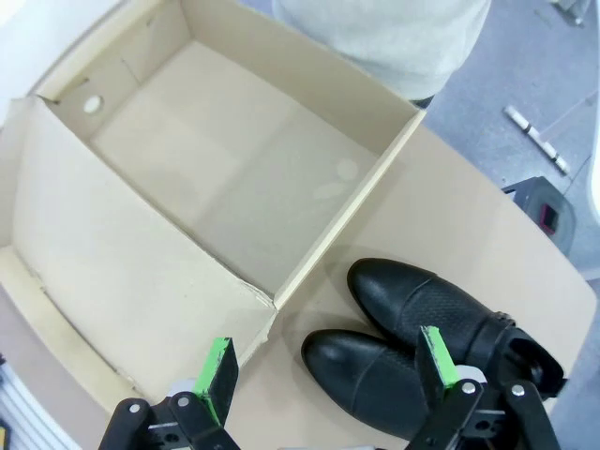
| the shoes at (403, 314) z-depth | 0.310 meters |
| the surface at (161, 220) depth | 0.239 meters |
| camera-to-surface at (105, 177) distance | 0.245 meters |
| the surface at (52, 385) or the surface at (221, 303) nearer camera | the surface at (221, 303) |
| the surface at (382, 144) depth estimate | 0.361 meters |
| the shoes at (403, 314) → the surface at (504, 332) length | 0.102 meters |
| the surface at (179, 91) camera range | 0.393 meters |
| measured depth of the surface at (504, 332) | 0.266 meters |
